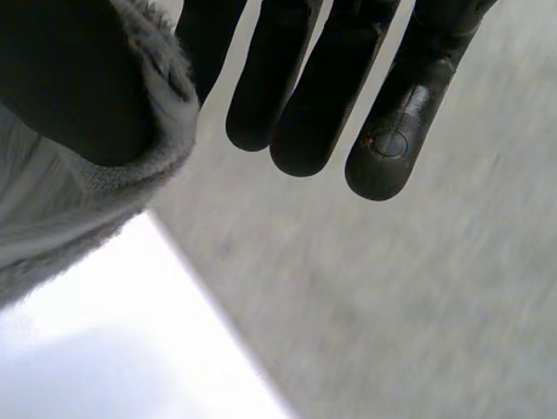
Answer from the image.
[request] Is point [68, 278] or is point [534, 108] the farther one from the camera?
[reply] Point [534, 108]
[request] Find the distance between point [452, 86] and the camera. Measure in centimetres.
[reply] 65.0cm
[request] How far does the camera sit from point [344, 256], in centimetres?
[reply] 70.1cm
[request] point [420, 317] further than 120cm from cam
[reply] Nope
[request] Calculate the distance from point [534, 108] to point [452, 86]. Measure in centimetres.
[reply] 10.2cm
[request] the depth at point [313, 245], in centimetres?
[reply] 71.1cm
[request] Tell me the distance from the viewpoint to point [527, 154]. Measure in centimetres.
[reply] 63.3cm
